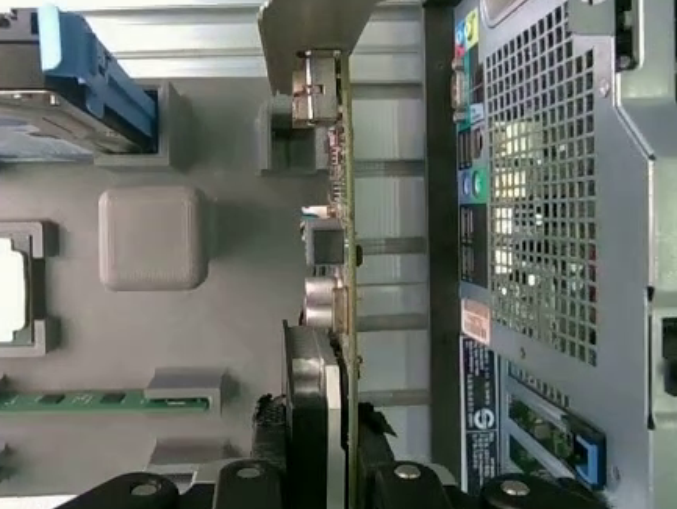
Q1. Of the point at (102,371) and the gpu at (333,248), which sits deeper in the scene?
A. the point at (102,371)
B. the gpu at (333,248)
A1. A.

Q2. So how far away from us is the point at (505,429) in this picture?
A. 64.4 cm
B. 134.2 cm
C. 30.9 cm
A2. C.

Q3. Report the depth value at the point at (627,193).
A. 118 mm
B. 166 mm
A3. B.

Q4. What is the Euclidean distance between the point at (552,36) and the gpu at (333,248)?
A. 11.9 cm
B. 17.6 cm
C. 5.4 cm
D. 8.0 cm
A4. A.

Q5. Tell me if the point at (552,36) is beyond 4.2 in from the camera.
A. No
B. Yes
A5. B.

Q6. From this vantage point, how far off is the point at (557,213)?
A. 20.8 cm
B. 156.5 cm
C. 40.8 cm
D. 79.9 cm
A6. A.

